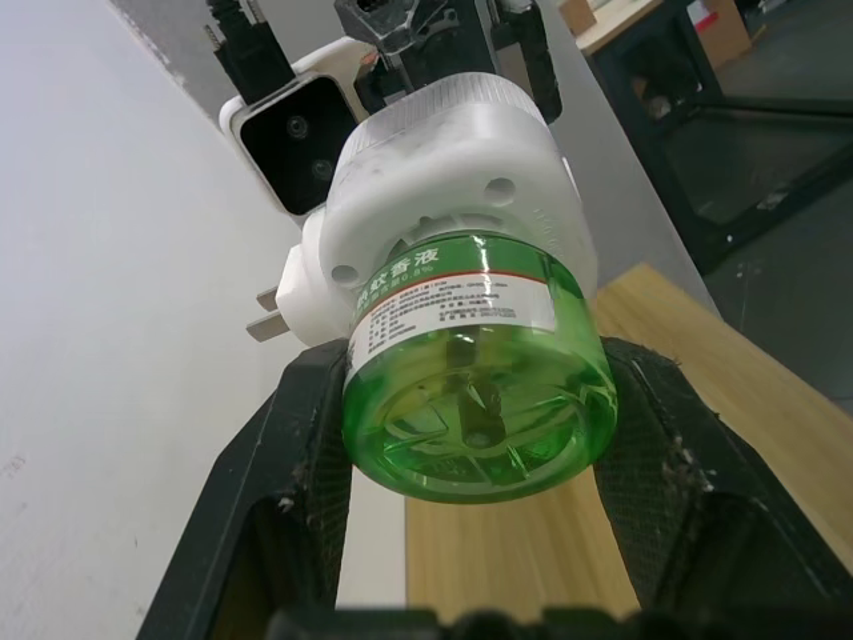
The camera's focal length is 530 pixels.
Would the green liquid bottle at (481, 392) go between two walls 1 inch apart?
no
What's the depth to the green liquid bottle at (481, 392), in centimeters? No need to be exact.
7 centimeters
